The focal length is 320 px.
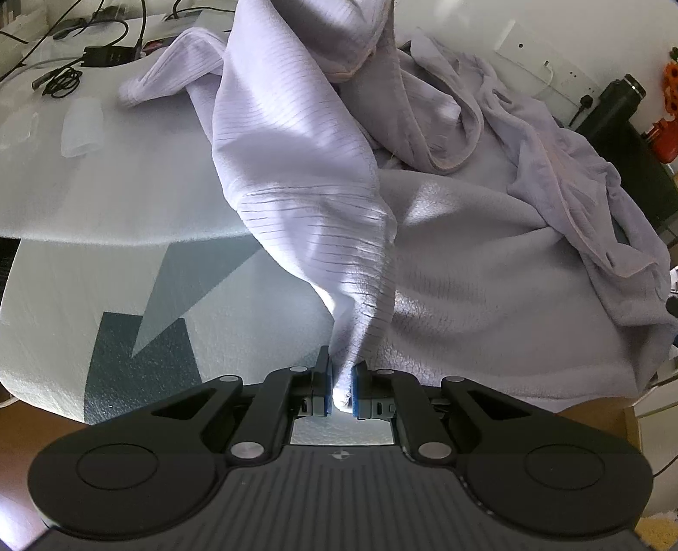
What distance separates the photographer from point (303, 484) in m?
0.049

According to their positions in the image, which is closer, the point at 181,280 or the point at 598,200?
the point at 181,280

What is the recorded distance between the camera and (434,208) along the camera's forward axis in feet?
0.706

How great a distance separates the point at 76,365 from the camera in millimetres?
129

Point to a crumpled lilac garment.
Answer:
(490, 276)

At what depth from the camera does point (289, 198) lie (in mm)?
140

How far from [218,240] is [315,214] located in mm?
83

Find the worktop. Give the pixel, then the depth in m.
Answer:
[102, 271], 0.157 m

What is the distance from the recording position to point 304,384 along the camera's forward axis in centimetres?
10.5

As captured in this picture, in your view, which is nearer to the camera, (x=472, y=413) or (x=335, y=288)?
(x=472, y=413)

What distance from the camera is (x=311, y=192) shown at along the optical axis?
0.469 feet

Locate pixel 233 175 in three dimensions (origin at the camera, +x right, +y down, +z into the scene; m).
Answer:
(-0.052, -0.050, 0.150)

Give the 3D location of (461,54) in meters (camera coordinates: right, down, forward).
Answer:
(0.219, -0.403, 0.455)

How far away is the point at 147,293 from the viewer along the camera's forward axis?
0.535 feet

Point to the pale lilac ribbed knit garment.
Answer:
(296, 177)

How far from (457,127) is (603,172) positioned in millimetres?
290

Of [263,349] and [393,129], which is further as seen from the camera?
[393,129]

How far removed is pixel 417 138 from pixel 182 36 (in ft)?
0.668

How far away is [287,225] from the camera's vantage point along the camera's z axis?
0.140m

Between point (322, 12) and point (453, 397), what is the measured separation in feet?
0.731
